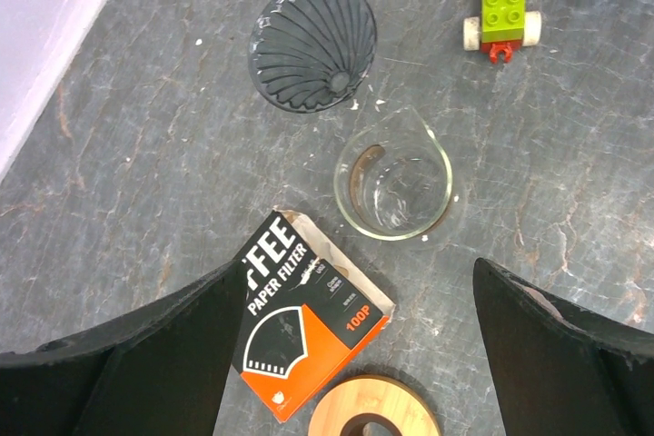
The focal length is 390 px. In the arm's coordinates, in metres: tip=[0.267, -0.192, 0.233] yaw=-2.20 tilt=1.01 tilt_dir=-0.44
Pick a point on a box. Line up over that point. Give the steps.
Box: pixel (318, 309)
Spot straight below the gripper: (428, 261)
Gap right in the picture ≈ -0.085 m
Gap up in the picture ≈ -0.038 m
Picture right, in the arm's axes = (cos(yaw), sin(yaw)) = (cos(-2.20), sin(-2.20)) = (-0.589, -0.808)
Picture up, in the arm's axes = (-sin(yaw), cos(yaw)) = (0.808, -0.589)
Move = gap right · picture right + gap up · picture up = -0.085 · (-0.589, -0.808) + (-0.038) · (0.808, -0.589) = (0.019, 0.091) m
Goal = tip + move = (0.267, -0.192) + (0.019, 0.091) = (0.286, -0.101) m
Length of the move = √(0.019² + 0.091²) = 0.093 m
Lined up to begin with (within 0.02 m)? 0.093 ≥ 0.02, so no
